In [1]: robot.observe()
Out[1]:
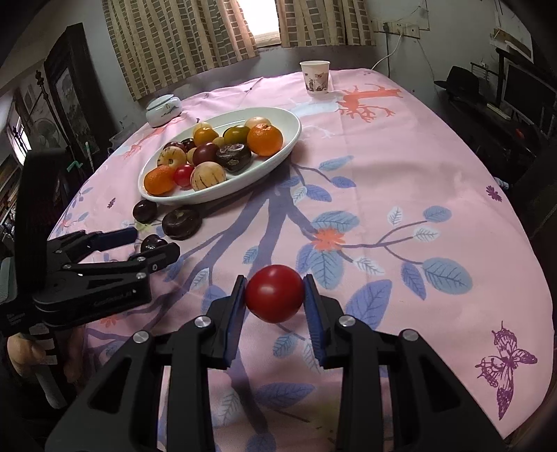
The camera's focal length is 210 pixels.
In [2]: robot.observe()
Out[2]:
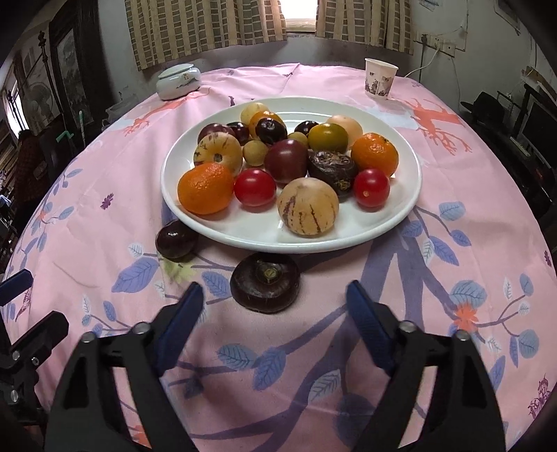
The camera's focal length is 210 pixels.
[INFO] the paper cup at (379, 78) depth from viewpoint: 12.4 inches
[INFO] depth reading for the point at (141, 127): 14.2 inches
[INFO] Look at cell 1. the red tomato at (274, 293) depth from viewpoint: 4.2 inches
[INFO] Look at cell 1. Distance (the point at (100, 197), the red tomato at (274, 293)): 19.0 inches
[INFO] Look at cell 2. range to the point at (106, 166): 10.8 inches
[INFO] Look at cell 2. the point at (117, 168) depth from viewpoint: 10.3 inches
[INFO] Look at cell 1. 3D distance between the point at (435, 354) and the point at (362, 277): 3.7 inches
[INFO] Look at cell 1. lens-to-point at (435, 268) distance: 5.1 inches
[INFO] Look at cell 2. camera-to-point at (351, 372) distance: 4.0 inches
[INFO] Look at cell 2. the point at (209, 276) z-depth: 5.9 inches
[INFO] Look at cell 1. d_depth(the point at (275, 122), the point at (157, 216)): 2.4 inches
